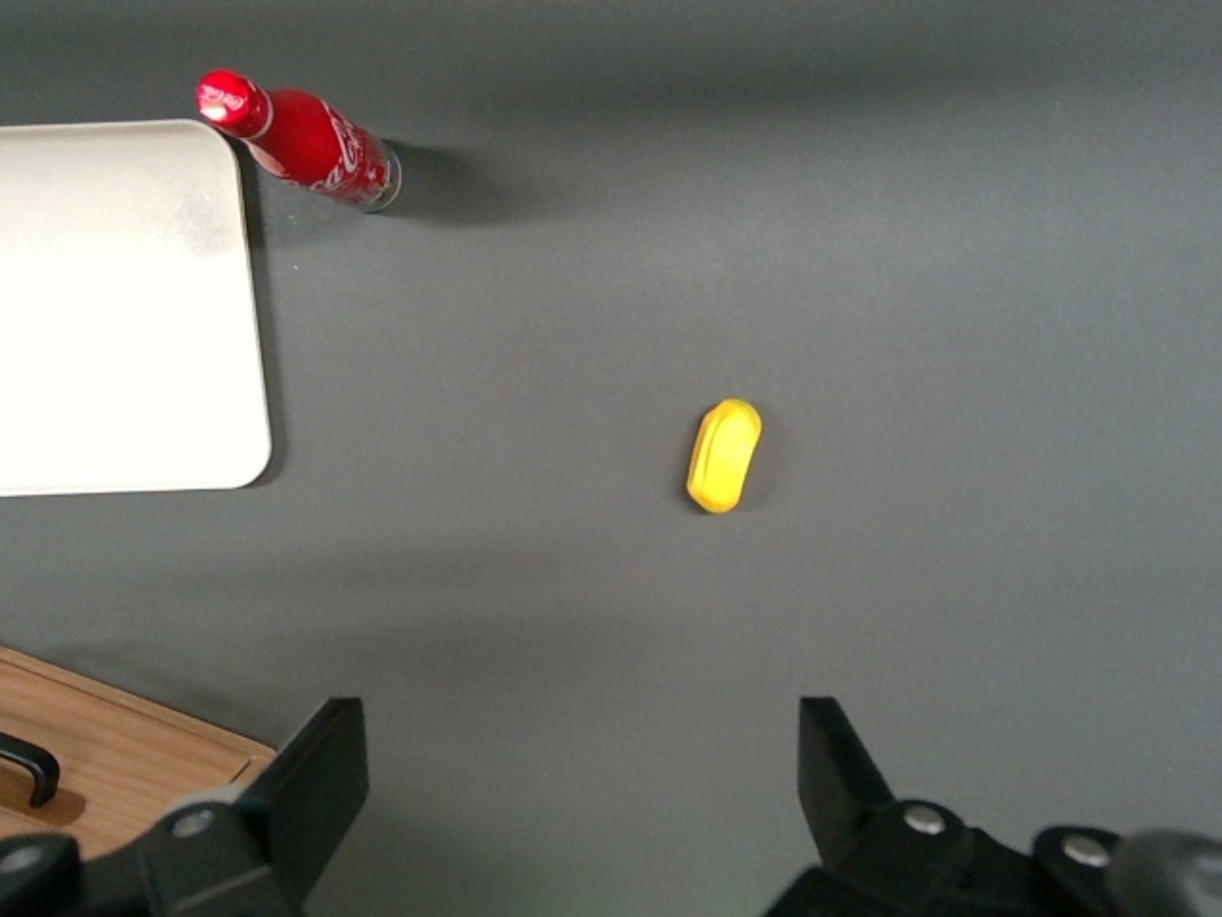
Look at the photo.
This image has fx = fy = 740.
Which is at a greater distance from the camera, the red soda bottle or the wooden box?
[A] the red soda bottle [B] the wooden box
[B] the wooden box
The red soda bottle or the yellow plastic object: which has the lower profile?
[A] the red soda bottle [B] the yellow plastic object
[B] the yellow plastic object
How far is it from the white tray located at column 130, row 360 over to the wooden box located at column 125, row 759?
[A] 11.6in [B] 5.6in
[A] 11.6in
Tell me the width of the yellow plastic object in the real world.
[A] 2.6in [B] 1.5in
[B] 1.5in
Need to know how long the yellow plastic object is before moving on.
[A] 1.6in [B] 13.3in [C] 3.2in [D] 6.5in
[C] 3.2in
